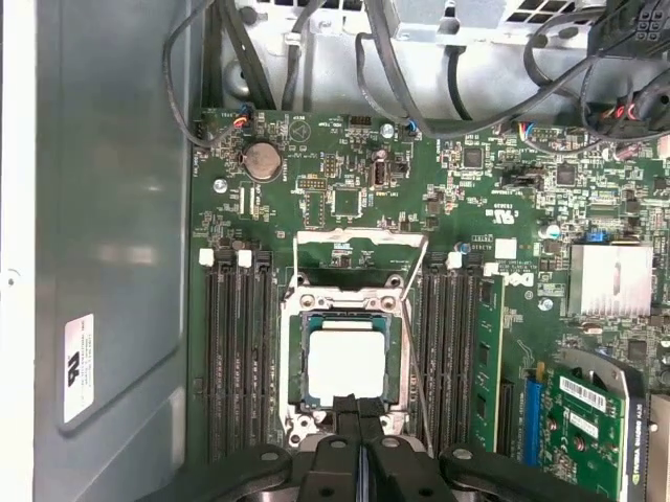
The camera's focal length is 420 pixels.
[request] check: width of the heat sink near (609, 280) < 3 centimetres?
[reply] no
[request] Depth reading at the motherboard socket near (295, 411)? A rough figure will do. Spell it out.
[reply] twenty-four centimetres
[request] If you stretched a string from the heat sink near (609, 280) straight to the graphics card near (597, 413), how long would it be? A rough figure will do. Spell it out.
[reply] nine centimetres
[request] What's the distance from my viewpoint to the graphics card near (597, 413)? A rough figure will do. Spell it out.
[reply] twenty centimetres
